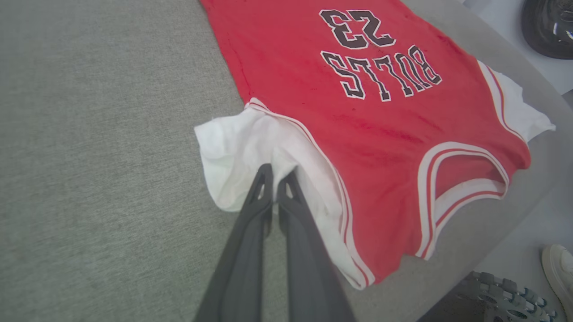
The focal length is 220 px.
Q1. What distance separates the spot at x=444, y=40 from the camera?
A1. 12.8 in

Q2. From the viewpoint of this shot, is the white sleeve seen at x=233, y=152 under 8 in away? Return a boolean.
A2. true

Q3. distance the spot at x=194, y=101 and the white sleeve seen at x=233, y=152
A3. 2.8 in

Q4. Quick one: depth of the spot at x=490, y=19?
A4. 34.7 in

Q5. Camera distance of the spot at x=203, y=251?
A5. 5.6 in

Q6. Is the spot at x=194, y=101 further back in the scene than the spot at x=163, y=31? Return a boolean.
A6. false

